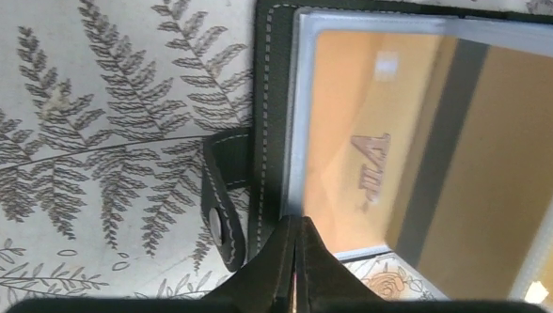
Who's farther from the camera here, the spot at pixel x=150, y=52 or the spot at pixel x=368, y=226?
a) the spot at pixel x=150, y=52
b) the spot at pixel x=368, y=226
Answer: b)
Give me the depth of the spot at pixel x=436, y=110.
a) 23.5 cm
b) 14.6 cm
Answer: b)
i need the depth for the spot at pixel x=273, y=158
a) 19.3 cm
b) 13.4 cm
Answer: b)
